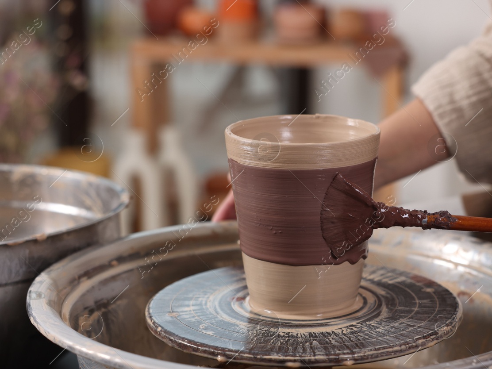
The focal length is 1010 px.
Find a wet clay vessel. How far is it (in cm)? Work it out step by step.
Pixel: (294, 206)
Edge pixels: (297, 116), (299, 317)
Apparent size = sqrt((299 - 297)^2 + (317 - 116)^2) = 201 px
Physical size ≈ 13.7 cm
Distance = focal length * physical size / apparent size = 1010 * 13.7 / 201 = 68.8 cm
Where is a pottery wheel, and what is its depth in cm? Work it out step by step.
Pixel: (303, 342)
Edge pixels: (148, 323), (458, 320)
Apparent size = sqrt((458 - 148)^2 + (323 - 320)^2) = 310 px
Physical size ≈ 21.0 cm
Distance = focal length * physical size / apparent size = 1010 * 21.0 / 310 = 68.4 cm
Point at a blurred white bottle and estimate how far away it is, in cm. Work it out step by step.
Pixel: (140, 183)
Edge pixels: (132, 128), (148, 228)
Apparent size = sqrt((148 - 132)^2 + (228 - 128)^2) = 101 px
Physical size ≈ 20.2 cm
Distance = focal length * physical size / apparent size = 1010 * 20.2 / 101 = 202.0 cm
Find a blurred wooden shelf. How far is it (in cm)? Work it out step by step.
Pixel: (246, 55)
Edge pixels: (133, 76), (405, 59)
Apparent size = sqrt((405 - 133)^2 + (76 - 59)^2) = 273 px
Physical size ≈ 52.9 cm
Distance = focal length * physical size / apparent size = 1010 * 52.9 / 273 = 195.7 cm
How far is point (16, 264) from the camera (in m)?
0.72
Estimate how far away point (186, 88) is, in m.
2.29
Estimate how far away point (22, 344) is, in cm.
73.7
